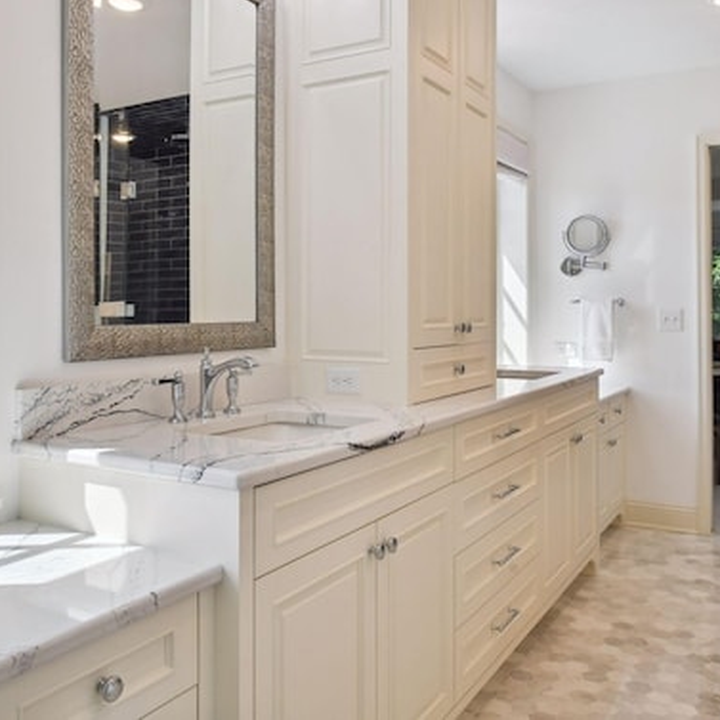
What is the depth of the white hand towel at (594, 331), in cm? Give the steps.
Opposite edges: (596, 299), (596, 362)
Physical size ≈ 35.3 cm
Size in pixels = 362 − 299 = 63 px
Focal length ≈ 750 px
Distance from the camera = focal length × physical size / size in pixels = 750 × 35.3 / 63 = 420.2 cm
